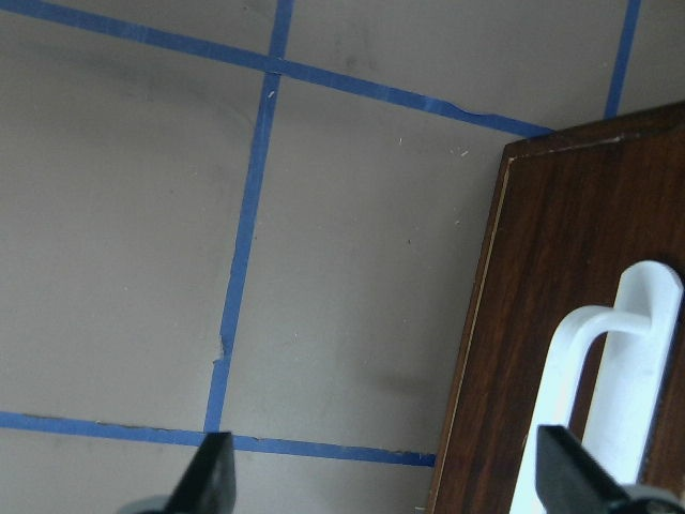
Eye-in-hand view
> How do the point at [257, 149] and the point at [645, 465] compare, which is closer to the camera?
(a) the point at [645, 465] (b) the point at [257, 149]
a
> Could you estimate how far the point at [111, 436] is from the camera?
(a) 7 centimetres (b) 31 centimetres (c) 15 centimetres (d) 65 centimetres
b
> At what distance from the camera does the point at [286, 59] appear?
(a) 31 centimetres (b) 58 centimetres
a
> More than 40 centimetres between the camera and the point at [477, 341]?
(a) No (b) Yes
a
